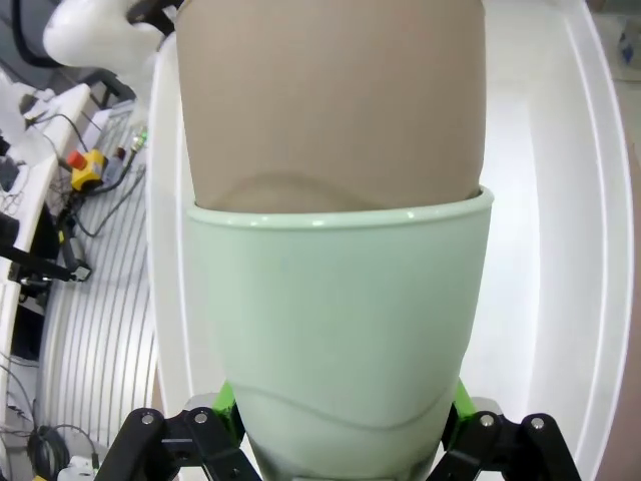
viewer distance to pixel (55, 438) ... 0.574m
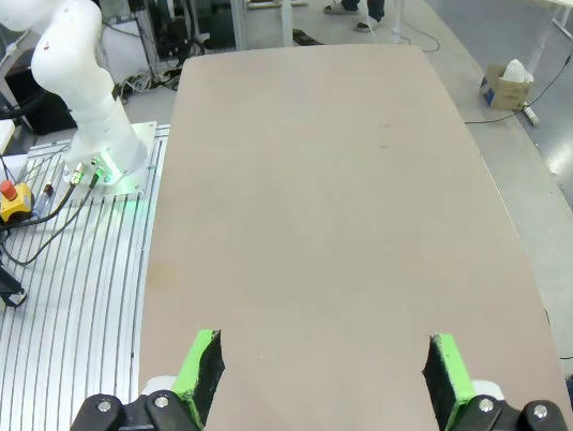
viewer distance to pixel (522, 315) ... 0.484m
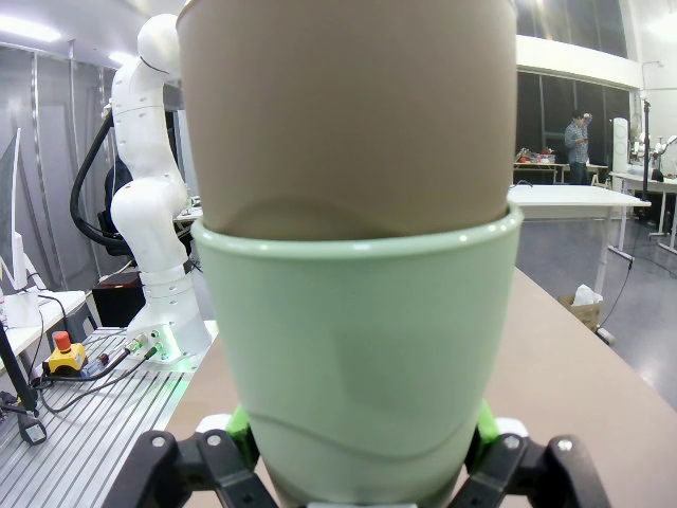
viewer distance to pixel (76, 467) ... 0.457m
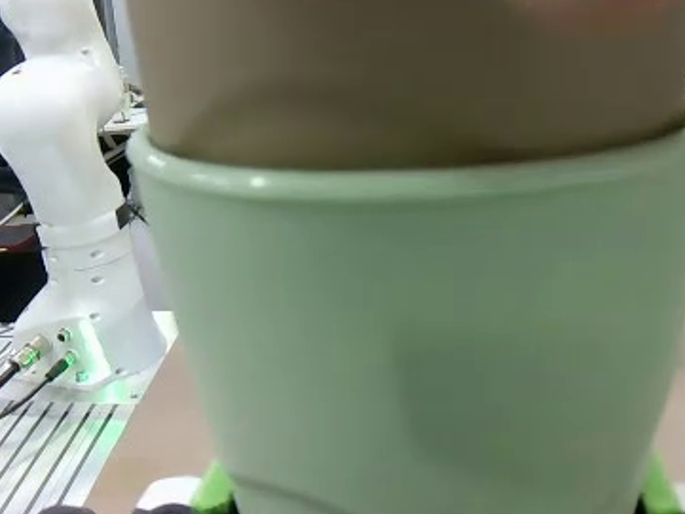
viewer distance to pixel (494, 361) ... 0.069m
